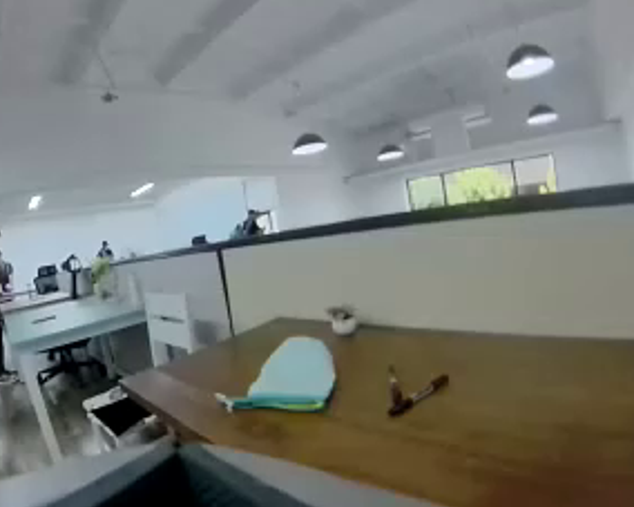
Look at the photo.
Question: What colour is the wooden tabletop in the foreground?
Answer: Brown

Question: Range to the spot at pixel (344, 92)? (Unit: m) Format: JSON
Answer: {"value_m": 5.45}

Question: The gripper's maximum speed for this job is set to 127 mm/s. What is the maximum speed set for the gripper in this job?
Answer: The maximum speed of the gripper is set to 127 mm/s.

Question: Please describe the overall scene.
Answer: The photo shows a bright, open office with a high white ceiling, hanging lamps and a low partition. In the foreground, a table holds a soft, flat item, a small pot and a slender dark item. Other desks and chairs are visible in the background on the left.

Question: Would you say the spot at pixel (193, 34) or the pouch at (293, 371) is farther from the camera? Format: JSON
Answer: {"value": "spot at pixel (193, 34)"}

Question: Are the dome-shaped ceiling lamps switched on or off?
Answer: The dome-shaped ceiling lamps are switched on.

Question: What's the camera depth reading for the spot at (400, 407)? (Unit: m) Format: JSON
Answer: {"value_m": 0.51}

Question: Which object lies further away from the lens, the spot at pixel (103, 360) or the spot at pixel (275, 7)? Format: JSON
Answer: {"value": "spot at pixel (275, 7)"}

